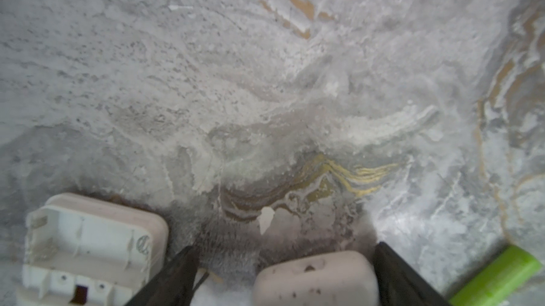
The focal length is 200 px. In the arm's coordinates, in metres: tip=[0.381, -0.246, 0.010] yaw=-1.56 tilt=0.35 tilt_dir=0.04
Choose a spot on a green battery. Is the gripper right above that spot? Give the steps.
Green battery: at (514, 265)
Spot straight below the gripper: (282, 257)
Gap right in the picture: about 0.102 m
Gap up in the picture: about 0.000 m
Picture right, in the arm's axes = (cos(yaw), sin(yaw)) = (cos(-1.56), sin(-1.56)) = (0.011, -1.000)
Picture up, in the arm's axes = (-sin(yaw), cos(yaw)) = (1.000, 0.011)
Move = gap right * picture right + gap up * picture up = 0.102 * (0.011, -1.000) + 0.000 * (1.000, 0.011) = (0.001, -0.102) m
Goal = tip + move = (0.381, -0.246) + (0.001, -0.102) = (0.382, -0.348) m
Distance to move = sqrt(0.001^2 + (-0.102)^2) = 0.102 m
Lined up (within 0.02 m)? 0.102 >= 0.02, so no
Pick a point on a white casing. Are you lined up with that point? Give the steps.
White casing: at (327, 283)
Spot straight below the gripper: (282, 257)
Gap right in the picture: about 0.018 m
Gap up in the picture: about 0.000 m
Picture right, in the arm's axes = (cos(yaw), sin(yaw)) = (cos(-1.56), sin(-1.56)) = (0.011, -1.000)
Picture up, in the arm's axes = (-sin(yaw), cos(yaw)) = (1.000, 0.011)
Move = gap right * picture right + gap up * picture up = 0.018 * (0.011, -1.000) + 0.000 * (1.000, 0.011) = (0.000, -0.018) m
Goal = tip + move = (0.381, -0.246) + (0.000, -0.018) = (0.381, -0.264) m
Distance to move = sqrt(0.000^2 + (-0.018)^2) = 0.018 m
Lined up (within 0.02 m)? 0.018 < 0.02, so yes
